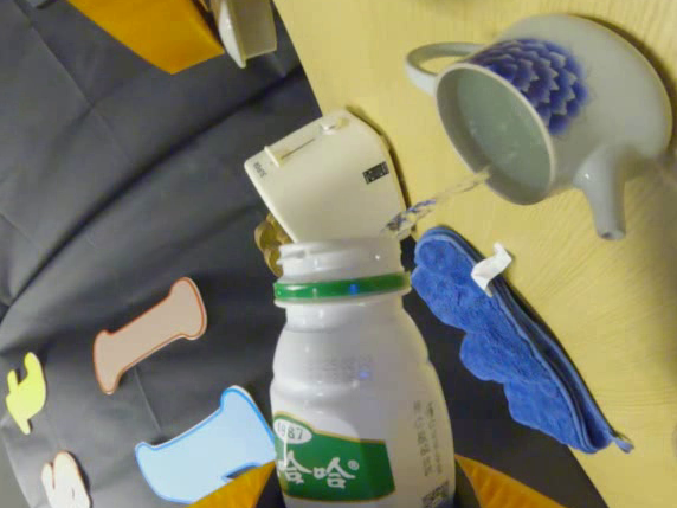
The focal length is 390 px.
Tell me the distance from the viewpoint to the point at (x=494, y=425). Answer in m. It's about 0.482 m away.
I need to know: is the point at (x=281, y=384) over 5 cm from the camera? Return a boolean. true
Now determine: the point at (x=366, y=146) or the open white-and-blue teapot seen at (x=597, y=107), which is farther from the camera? It's the point at (x=366, y=146).
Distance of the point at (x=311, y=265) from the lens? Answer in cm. The depth is 9.7 cm.
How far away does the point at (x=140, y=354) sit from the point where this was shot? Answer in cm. That's 67.7 cm.
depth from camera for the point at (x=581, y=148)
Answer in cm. It's about 10.5 cm away.
